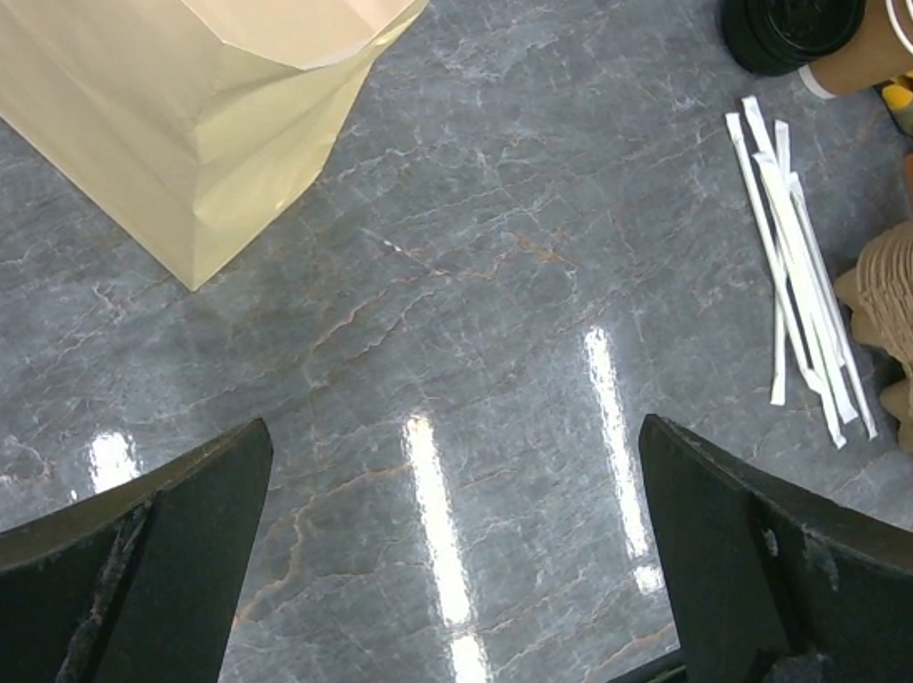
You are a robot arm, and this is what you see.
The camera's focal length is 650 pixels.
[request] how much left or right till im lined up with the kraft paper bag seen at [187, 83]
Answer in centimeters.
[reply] 5.6cm to the left
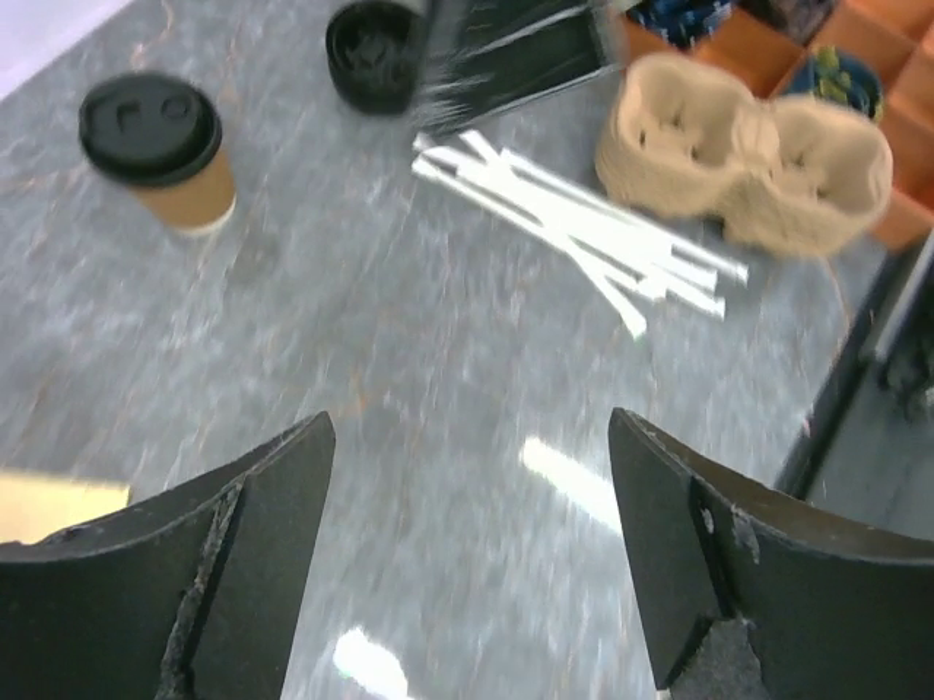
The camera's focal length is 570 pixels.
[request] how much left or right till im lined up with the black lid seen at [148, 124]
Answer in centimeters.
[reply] 21.1cm to the left
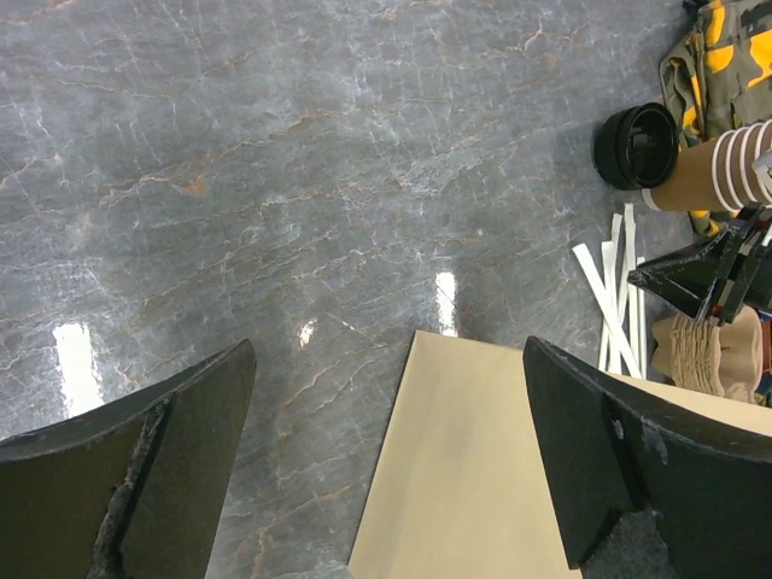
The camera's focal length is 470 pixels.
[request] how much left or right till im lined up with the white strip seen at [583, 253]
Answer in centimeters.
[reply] 21.5cm to the right
